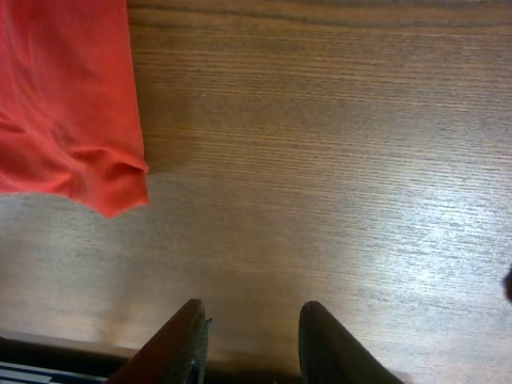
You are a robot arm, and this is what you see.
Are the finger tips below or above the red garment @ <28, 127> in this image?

below

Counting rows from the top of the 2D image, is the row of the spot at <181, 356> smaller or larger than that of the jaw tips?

larger

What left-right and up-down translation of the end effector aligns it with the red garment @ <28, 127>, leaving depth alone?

0.155 m left / 0.013 m up

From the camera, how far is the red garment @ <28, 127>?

about 0.237 m

